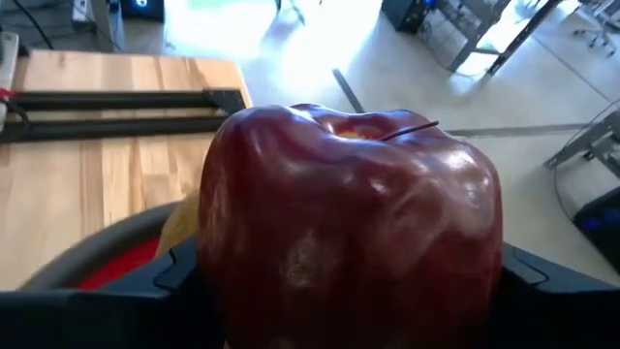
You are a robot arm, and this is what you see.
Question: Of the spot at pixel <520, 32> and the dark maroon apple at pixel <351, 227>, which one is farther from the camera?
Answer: spot at pixel <520, 32>

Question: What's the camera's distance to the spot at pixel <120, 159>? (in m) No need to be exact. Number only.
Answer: 0.41

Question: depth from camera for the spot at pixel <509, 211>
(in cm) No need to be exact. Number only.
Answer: 197

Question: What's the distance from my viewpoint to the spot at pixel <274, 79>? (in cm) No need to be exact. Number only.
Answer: 212

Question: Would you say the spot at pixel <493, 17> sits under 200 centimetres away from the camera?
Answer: no

